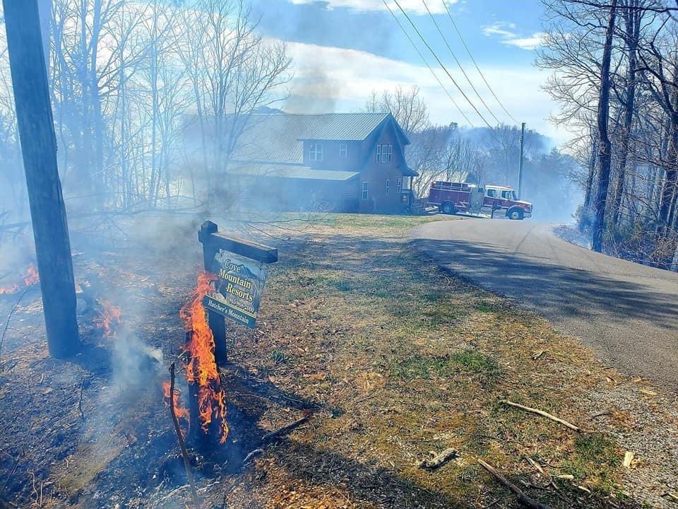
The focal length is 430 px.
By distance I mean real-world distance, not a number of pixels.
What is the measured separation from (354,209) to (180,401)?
996 inches

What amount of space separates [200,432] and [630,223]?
66.3 ft

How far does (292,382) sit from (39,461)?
7.38 feet

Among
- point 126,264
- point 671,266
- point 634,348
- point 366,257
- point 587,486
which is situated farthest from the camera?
point 671,266

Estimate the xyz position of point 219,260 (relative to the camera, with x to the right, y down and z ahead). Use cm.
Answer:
(-107, 5, 384)

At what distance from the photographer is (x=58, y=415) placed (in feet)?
12.9

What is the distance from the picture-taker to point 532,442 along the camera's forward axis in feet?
11.7

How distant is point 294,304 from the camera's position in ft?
23.7

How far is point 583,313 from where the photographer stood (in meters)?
6.86

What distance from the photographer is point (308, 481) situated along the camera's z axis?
3104 mm

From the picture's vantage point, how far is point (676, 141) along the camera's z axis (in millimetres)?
15078

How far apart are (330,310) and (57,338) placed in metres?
3.69

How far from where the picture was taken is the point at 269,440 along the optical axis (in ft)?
11.8

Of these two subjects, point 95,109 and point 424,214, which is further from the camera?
point 424,214

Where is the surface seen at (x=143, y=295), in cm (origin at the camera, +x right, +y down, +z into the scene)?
(-327, 69, 718)

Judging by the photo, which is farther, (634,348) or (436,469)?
(634,348)

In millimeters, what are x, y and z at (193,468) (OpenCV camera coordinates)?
(-1104, 1617, 3258)

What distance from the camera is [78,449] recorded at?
3.52 meters

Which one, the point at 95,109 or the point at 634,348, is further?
the point at 95,109

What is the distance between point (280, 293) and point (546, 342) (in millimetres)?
4350

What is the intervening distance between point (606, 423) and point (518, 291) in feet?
14.7

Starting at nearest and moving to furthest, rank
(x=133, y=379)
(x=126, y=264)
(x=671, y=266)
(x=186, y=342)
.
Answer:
(x=186, y=342) → (x=133, y=379) → (x=126, y=264) → (x=671, y=266)

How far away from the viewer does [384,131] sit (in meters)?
30.7
